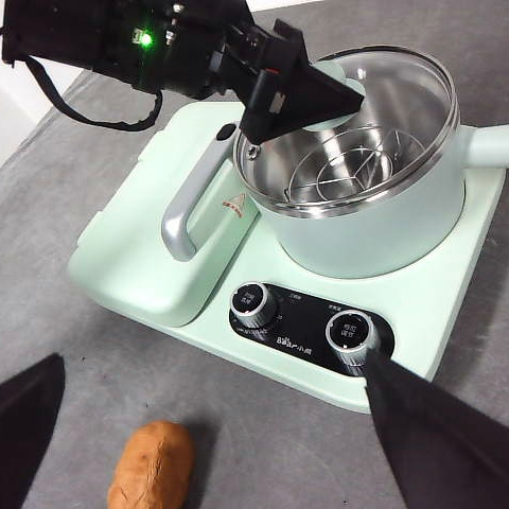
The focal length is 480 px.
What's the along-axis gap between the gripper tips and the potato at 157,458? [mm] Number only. 181
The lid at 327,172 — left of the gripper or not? No.
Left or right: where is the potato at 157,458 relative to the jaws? left
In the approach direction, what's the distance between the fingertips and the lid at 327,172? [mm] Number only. 286
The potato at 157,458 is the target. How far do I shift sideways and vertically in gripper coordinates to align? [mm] left by 44 / down by 207
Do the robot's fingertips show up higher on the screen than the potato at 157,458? Yes.
